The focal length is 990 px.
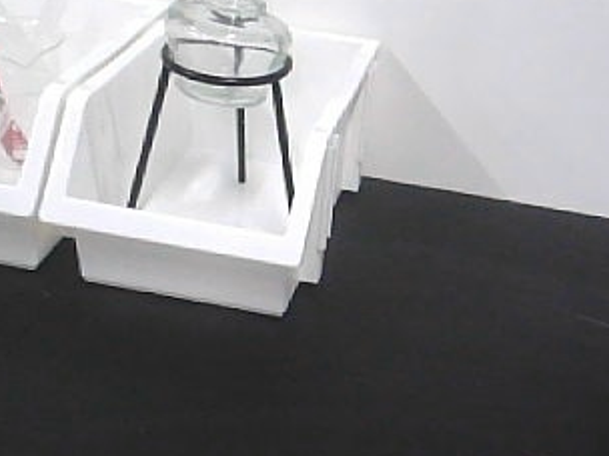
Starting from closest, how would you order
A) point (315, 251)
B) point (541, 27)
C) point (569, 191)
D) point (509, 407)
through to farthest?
1. point (509, 407)
2. point (315, 251)
3. point (541, 27)
4. point (569, 191)

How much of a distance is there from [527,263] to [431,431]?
0.665 ft

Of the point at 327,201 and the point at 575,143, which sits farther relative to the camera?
the point at 575,143

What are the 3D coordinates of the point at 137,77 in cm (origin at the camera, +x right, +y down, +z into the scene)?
(-10.8, -9.8, 67.2)

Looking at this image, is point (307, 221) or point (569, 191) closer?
point (307, 221)

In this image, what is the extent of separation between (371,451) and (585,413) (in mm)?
131

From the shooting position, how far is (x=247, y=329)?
0.606m

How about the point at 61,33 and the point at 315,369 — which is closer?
the point at 315,369

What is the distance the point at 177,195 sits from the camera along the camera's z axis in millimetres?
740

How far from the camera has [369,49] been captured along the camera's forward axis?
72.5 centimetres

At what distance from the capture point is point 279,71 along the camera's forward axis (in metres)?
0.628

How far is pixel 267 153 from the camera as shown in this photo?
0.751m

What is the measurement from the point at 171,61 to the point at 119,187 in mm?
93

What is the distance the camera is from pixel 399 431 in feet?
1.751

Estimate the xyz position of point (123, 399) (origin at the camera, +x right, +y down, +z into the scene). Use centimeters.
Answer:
(-9.6, 9.2, 54.5)

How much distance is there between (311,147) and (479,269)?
169mm

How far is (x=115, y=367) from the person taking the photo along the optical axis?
568 millimetres

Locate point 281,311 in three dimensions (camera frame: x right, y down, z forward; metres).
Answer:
(-0.014, 0.052, 0.616)

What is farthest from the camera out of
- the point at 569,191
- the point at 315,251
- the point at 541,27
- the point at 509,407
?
the point at 569,191

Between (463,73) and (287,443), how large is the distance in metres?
0.341

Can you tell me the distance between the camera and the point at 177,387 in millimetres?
555

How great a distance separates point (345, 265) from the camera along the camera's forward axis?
0.676 meters

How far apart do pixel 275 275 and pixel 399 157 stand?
22.4cm
